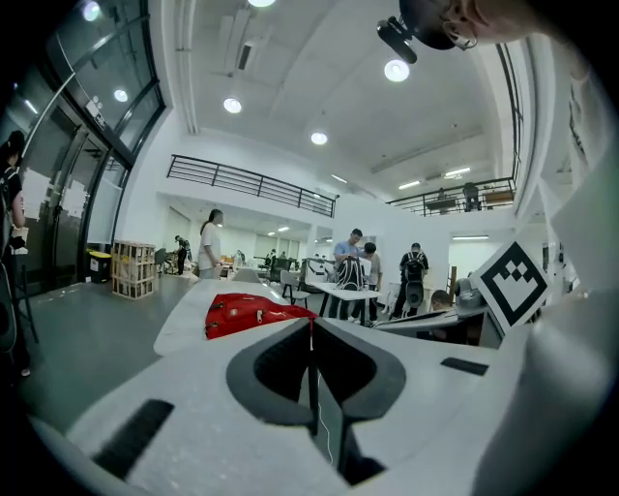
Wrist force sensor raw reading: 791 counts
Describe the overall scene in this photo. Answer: A fisheye view shows a bright, high-ceilinged indoor space with white walls, pale work surfaces and upper-level railings. Several people are standing around, and tall glass doors are on the left. The dark jaws of a gripper are in the foreground.
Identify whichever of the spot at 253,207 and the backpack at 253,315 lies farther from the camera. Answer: the spot at 253,207
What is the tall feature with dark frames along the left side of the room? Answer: It is a set of glass doors and windows.
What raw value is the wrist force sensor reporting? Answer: 791 counts
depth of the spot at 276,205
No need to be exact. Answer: 4.9 m
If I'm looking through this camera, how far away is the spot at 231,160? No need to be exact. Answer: 4.1 m
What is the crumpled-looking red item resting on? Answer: A white table
